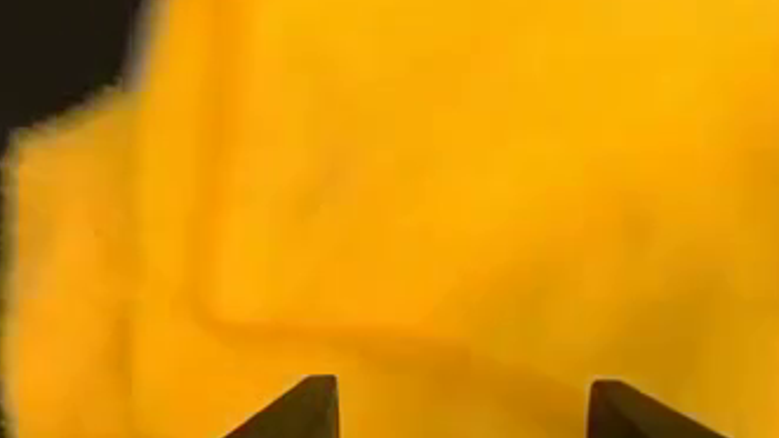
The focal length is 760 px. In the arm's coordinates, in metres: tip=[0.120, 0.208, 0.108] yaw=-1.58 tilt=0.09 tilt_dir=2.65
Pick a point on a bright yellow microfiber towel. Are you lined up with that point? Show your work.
Bright yellow microfiber towel: pixel (554, 130)
Where the gripper would land: (462, 244)
Gap right in the picture ≈ 0.018 m
Gap up in the picture ≈ 0.024 m
Picture right, in the arm's axes = (cos(yaw), sin(yaw)) = (cos(-1.58), sin(-1.58)) = (-0.009, -1.000)
Picture up, in the arm's axes = (-sin(yaw), cos(yaw)) = (1.000, -0.009)
Move = gap right × picture right + gap up × picture up = 0.018 × (-0.009, -1.000) + 0.024 × (1.000, -0.009) = (0.024, -0.018) m
Goal = tip + move = (0.120, 0.208) + (0.024, -0.018) = (0.144, 0.190) m
Length of the move = √(0.024² + (-0.018)²) = 0.030 m
Lined up (within 0.02 m)? 0.030 ≥ 0.02, so no
